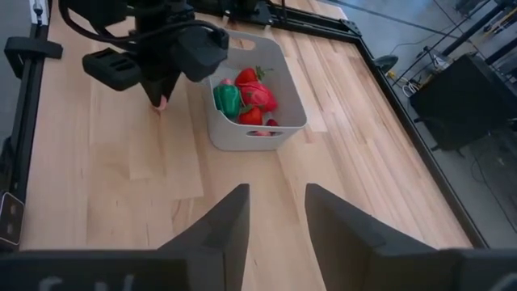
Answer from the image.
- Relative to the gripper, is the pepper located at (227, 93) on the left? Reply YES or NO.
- YES
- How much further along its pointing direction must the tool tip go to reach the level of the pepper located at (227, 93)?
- 0.317 m.
